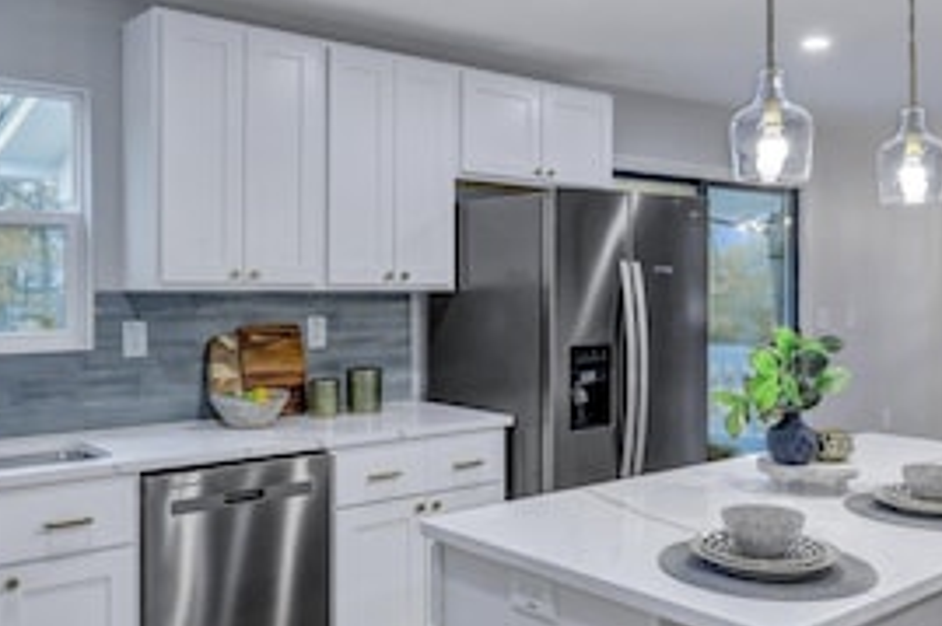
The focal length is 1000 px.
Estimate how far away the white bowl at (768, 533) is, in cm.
175.9
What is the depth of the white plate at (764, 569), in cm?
171.8
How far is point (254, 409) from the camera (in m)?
3.473
